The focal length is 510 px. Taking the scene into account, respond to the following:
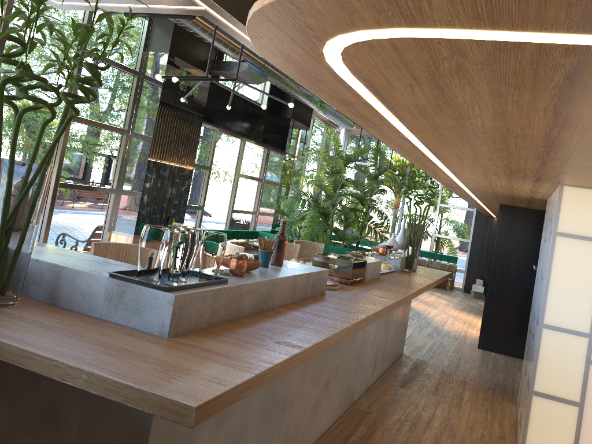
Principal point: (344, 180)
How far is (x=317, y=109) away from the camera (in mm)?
10578

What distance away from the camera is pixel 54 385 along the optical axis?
6.30 feet

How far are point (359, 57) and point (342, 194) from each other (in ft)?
29.1

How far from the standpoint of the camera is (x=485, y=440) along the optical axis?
400cm

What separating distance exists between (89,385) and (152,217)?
19.9ft

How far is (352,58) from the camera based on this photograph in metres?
1.48

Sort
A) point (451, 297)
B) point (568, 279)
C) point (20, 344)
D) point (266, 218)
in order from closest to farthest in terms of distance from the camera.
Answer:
point (20, 344)
point (568, 279)
point (266, 218)
point (451, 297)

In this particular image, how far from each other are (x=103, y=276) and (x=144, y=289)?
0.19 meters

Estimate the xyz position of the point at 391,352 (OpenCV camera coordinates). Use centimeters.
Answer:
(51, 184, 552)

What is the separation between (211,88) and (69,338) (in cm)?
726

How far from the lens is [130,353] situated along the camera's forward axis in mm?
1573

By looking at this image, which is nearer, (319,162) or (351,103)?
(351,103)

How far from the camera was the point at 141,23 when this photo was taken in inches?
276

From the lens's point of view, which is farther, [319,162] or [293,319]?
[319,162]

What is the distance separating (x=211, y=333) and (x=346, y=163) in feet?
30.9

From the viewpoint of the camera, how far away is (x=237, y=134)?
31.4ft

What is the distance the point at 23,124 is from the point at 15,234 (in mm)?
4549

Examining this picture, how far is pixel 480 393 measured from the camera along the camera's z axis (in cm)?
515

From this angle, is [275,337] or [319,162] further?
[319,162]

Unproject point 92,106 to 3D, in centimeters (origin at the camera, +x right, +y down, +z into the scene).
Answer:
(-317, -93, 643)

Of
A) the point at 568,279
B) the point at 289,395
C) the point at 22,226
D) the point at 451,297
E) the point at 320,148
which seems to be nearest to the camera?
the point at 22,226

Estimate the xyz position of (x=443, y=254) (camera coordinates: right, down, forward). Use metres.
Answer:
(2.62, 1.94, 13.61)

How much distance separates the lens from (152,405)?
51.9 inches
